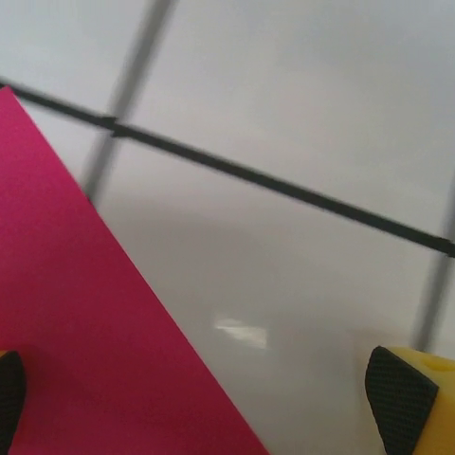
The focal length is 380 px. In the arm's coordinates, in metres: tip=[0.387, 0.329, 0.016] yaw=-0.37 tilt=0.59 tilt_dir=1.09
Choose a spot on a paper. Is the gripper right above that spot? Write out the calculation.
Paper: at (3, 261)
Spot straight below the gripper: (194, 365)
Gap right in the image ~ -0.049 m
Gap up in the image ~ 0.028 m
Image right, in the arm's axes = (cos(yaw), sin(yaw)) = (cos(-0.37), sin(-0.37)) = (0.932, -0.362)
Image up, in the arm's axes = (-sin(yaw), cos(yaw)) = (0.362, 0.932)
Move = gap right * image right + gap up * image up = -0.049 * (0.932, -0.362) + 0.028 * (0.362, 0.932) = (-0.036, 0.044) m
Goal = tip + move = (0.387, 0.329) + (-0.036, 0.044) = (0.351, 0.373) m
Length of the move = sqrt((-0.036)**2 + 0.044**2) = 0.057 m
Lined up (within 0.02 m)? 0.057 >= 0.02, so no
